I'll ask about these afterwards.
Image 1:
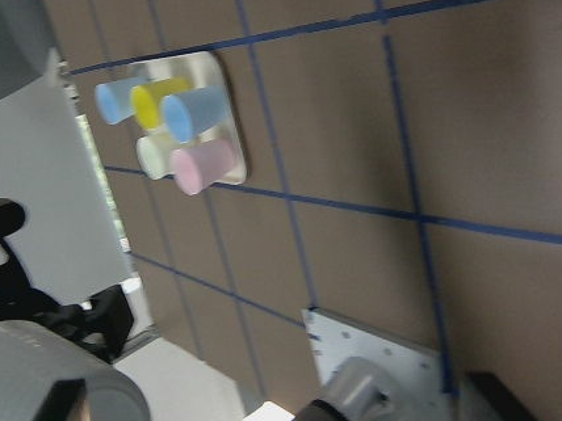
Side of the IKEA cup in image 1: left.
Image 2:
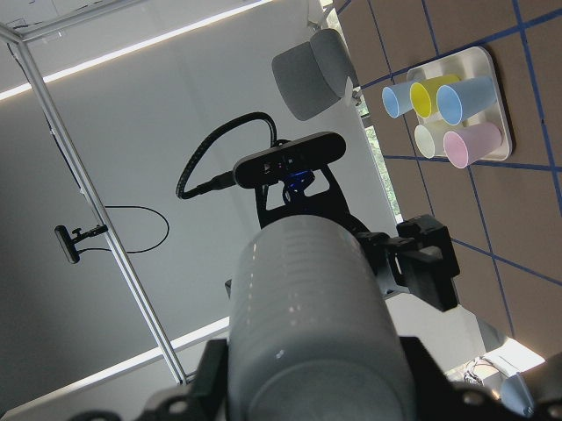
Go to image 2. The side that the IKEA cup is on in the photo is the right.
